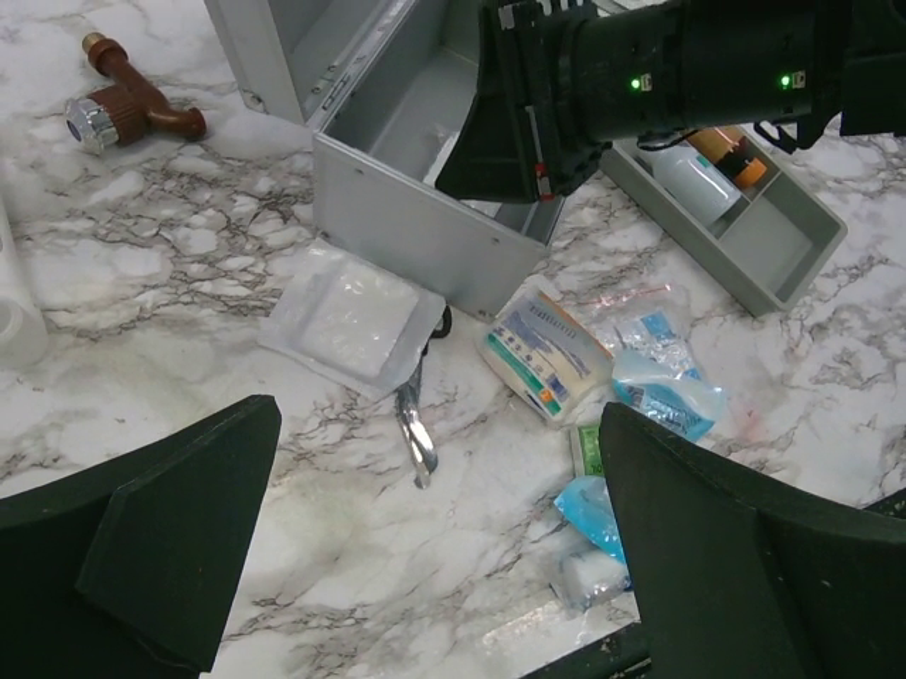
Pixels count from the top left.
In the left-right direction, the white bottle at (x=681, y=169) is displaced from the claw by twenty-one centimetres to the right.
Projected onto the approach axis, the distance from the fingertips to the white bottle at (x=681, y=169) comes to thirty-six centimetres.
